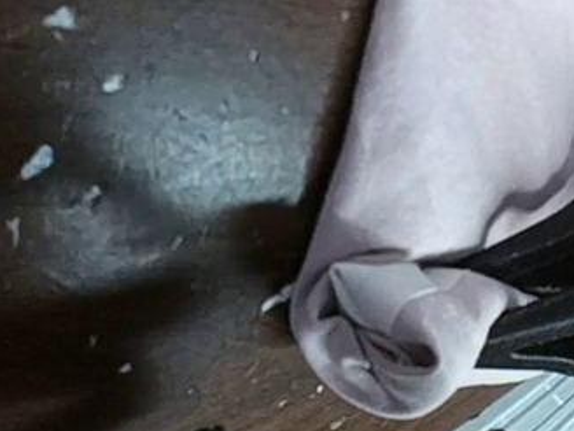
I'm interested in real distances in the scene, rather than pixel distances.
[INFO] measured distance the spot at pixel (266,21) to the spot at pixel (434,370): 7.1cm.
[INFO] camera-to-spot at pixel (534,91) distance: 12.6cm.
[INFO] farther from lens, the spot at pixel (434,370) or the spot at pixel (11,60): The spot at pixel (434,370).
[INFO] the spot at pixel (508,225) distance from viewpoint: 13.9cm.
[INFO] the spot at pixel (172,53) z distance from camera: 8.3cm.
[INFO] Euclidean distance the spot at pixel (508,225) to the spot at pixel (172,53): 9.5cm.
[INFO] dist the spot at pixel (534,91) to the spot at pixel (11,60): 11.0cm.
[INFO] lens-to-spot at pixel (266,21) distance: 9.0cm.
